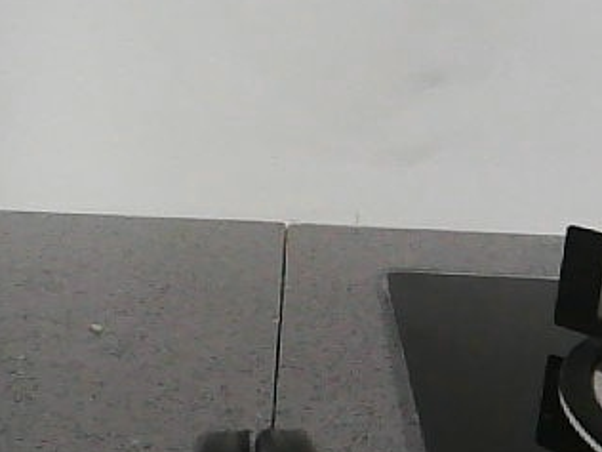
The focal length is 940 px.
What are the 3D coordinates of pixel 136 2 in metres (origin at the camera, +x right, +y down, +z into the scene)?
(-0.101, -0.136, 0.587)

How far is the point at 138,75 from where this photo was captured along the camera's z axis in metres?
0.597

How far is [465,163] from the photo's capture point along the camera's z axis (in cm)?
62.6

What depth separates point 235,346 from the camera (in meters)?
0.442

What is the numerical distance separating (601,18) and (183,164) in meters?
0.270

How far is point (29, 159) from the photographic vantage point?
1.998ft

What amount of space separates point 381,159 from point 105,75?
0.183 meters

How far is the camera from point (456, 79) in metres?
0.605

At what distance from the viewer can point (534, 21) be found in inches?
23.62

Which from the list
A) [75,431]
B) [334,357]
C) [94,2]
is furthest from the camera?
[94,2]

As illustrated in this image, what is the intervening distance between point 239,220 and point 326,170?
0.216 feet

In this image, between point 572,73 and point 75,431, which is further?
point 572,73

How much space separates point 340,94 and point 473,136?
8.8 centimetres

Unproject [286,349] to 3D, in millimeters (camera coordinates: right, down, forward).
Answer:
(-7, 57, 442)

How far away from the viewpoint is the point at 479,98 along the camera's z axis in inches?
23.97

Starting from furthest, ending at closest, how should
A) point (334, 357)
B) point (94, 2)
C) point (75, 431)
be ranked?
point (94, 2)
point (334, 357)
point (75, 431)

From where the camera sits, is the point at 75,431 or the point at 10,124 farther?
the point at 10,124

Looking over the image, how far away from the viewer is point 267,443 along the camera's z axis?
0.379 ft

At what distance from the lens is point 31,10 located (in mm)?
587

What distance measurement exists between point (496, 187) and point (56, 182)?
28.6 cm

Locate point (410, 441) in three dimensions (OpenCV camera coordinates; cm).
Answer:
(4.2, 8.3, 36.8)

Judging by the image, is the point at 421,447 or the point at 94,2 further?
the point at 94,2

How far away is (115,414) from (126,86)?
281 millimetres
